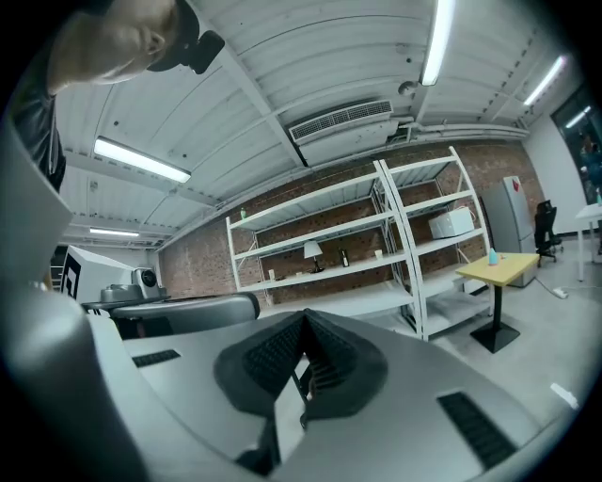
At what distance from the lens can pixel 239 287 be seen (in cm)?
185.7

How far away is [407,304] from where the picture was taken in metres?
1.696

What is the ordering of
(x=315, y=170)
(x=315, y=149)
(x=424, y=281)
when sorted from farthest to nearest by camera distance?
(x=315, y=170)
(x=315, y=149)
(x=424, y=281)

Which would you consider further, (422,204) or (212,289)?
(212,289)

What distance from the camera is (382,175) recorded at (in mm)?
1354

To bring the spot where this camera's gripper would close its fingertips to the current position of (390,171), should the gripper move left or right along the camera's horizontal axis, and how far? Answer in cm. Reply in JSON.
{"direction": "right", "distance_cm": 96.5}

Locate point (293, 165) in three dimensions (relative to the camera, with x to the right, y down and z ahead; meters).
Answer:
(-0.225, -1.551, 2.615)

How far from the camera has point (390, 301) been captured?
1.291m

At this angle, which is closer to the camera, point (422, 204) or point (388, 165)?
point (422, 204)

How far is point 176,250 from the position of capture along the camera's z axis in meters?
3.735

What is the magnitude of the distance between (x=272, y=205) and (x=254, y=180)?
2.680ft

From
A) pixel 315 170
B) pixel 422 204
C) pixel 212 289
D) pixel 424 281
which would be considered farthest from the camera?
pixel 212 289

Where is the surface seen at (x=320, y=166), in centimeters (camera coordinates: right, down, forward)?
(26.6, -128.5, 219.4)

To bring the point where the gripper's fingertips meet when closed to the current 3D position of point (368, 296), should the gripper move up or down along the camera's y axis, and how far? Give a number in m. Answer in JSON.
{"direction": "down", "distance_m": 0.605}

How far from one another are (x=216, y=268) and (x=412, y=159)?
456.1cm

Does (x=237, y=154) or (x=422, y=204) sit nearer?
(x=422, y=204)

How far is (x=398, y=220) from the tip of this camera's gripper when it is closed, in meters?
1.566

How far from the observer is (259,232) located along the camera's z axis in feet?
8.633

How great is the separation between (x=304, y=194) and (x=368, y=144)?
1340 mm

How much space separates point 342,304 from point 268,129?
8.359 feet

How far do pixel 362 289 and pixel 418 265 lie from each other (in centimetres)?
87.6

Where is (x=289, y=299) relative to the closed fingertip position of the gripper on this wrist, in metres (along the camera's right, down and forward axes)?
(-0.256, 0.940, 2.275)

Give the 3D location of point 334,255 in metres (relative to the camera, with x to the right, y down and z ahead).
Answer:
(0.470, 0.195, 2.184)

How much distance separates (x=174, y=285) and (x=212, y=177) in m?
4.046

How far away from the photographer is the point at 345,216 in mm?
2157

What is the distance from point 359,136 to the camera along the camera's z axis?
1.684 metres

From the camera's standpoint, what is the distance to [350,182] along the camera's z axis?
1.466 m
